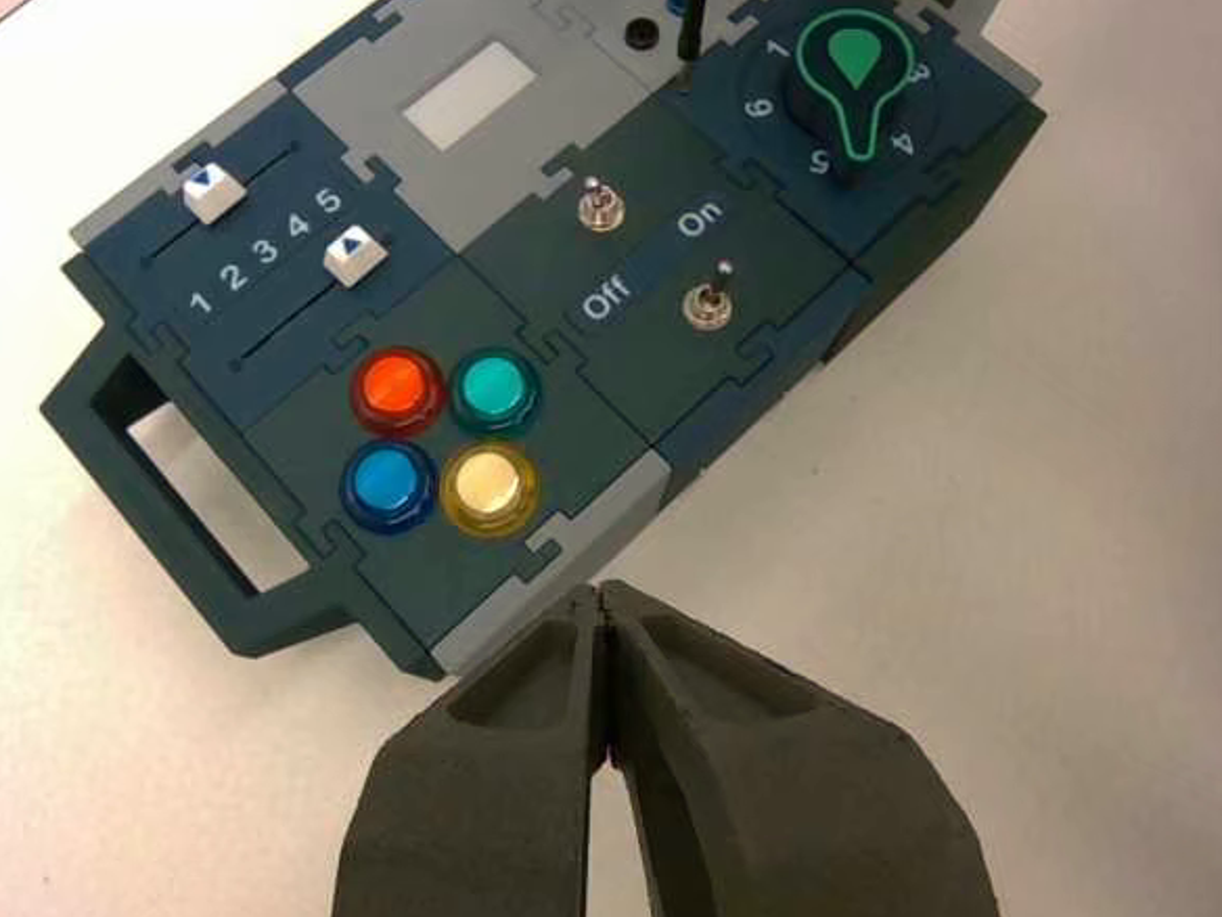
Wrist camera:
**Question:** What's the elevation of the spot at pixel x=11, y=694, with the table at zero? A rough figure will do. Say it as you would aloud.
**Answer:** Zero centimetres.

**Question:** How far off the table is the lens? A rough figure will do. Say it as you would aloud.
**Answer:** Thirty-eight centimetres.

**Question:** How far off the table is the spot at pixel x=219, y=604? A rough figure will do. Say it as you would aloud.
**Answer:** Eight centimetres.

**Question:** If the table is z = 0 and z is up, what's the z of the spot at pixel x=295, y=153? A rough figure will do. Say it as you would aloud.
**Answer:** Eight centimetres.

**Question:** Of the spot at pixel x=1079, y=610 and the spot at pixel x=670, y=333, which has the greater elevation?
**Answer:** The spot at pixel x=670, y=333.

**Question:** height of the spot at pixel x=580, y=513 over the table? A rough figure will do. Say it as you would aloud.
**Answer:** Nine centimetres.

